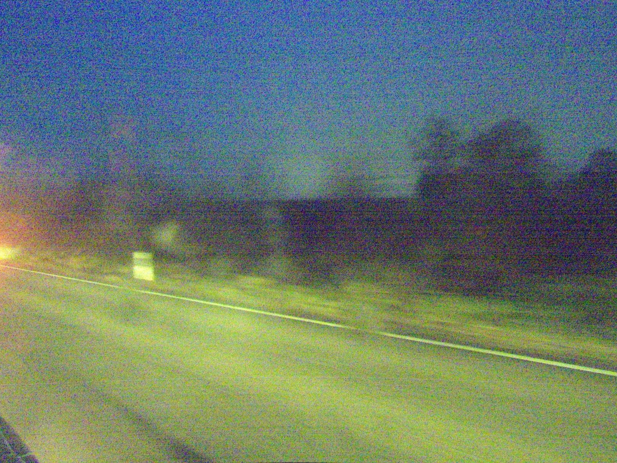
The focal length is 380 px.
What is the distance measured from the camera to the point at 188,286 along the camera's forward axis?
38.6ft

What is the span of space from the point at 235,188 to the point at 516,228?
9627 mm

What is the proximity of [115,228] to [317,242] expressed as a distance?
15.6m

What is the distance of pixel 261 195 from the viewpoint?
14.6 metres

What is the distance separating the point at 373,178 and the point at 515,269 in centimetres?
426

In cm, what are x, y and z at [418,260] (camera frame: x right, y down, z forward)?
(273, 69, 963)

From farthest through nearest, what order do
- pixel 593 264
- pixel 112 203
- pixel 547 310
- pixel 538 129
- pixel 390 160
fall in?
pixel 112 203 → pixel 390 160 → pixel 538 129 → pixel 593 264 → pixel 547 310

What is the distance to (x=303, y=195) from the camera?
43.2 feet

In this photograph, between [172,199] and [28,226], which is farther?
[28,226]

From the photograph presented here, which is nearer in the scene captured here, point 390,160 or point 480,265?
point 480,265

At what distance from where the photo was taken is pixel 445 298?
824 cm

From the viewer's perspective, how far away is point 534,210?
8.48m

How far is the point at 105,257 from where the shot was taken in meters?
22.0

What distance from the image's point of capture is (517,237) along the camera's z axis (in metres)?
8.31

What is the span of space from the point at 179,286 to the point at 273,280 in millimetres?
2882

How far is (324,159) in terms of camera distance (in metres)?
11.7

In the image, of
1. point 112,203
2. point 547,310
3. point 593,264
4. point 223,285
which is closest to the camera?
point 547,310

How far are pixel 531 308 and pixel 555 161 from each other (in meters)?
2.90

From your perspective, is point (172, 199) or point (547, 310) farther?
point (172, 199)

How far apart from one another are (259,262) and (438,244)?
6.18 m

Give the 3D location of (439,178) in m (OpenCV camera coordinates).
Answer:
(3.34, -1.31, 9.90)

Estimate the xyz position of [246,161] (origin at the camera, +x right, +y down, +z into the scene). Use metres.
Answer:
(-2.45, -2.71, 15.20)

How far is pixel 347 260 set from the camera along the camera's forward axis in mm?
10840
